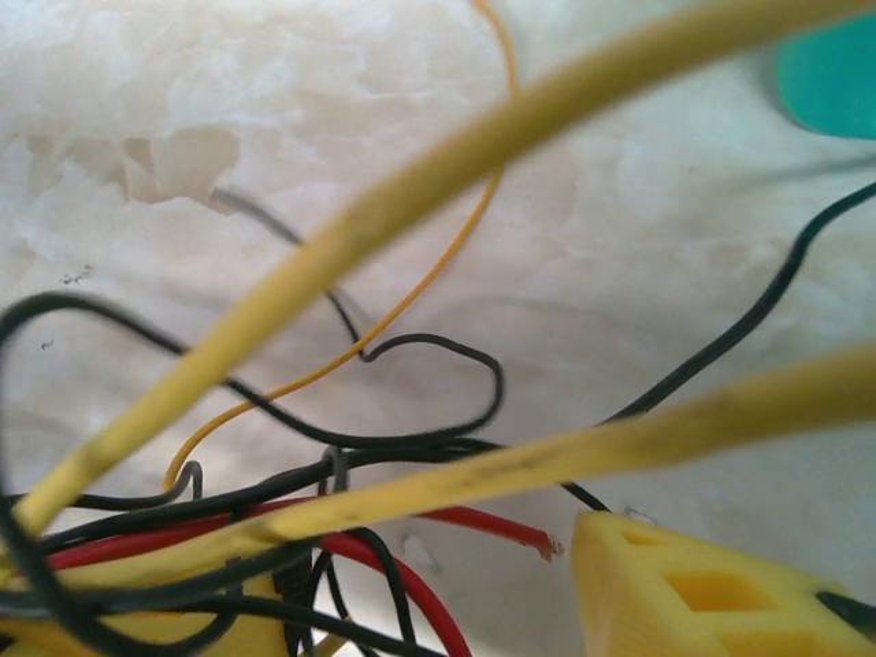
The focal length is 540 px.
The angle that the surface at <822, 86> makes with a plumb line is 6°.
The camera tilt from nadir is 16°.
